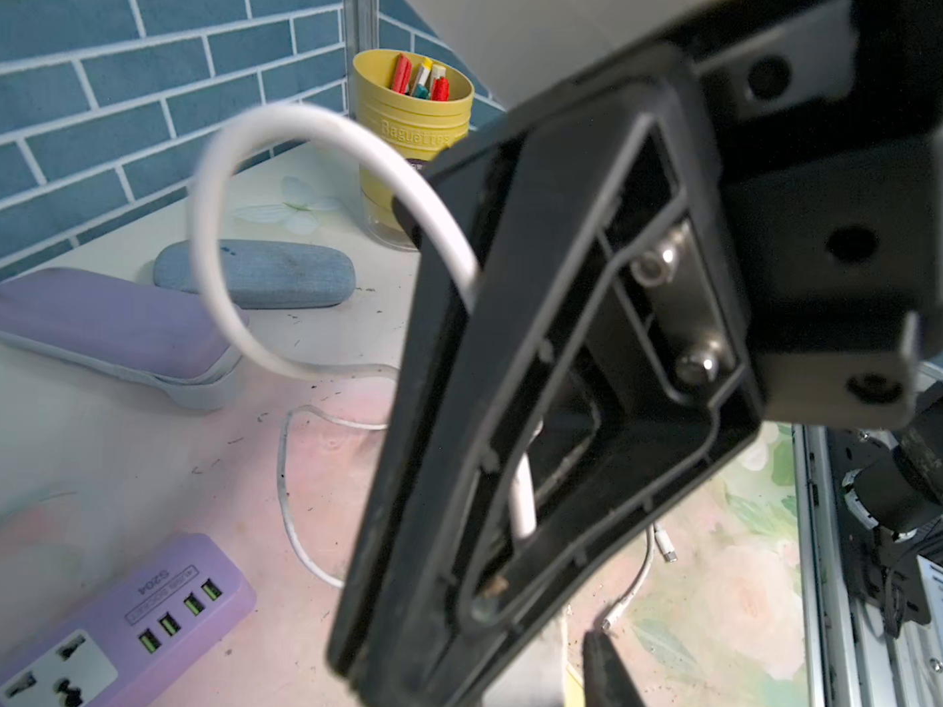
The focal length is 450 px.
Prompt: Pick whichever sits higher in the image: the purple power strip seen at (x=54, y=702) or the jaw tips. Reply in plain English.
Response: In the image, the jaw tips appear higher than the purple power strip seen at (x=54, y=702).

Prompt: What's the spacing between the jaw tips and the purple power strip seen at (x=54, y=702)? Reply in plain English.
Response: Close to 26.1 centimetres.

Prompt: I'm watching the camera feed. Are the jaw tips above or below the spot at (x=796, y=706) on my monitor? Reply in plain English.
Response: In the picture, the jaw tips are above the spot at (x=796, y=706).

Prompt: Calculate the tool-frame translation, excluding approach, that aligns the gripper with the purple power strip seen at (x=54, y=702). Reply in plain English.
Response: Move the gripper 22.1 centimetres to the left and 12.5 centimetres down.

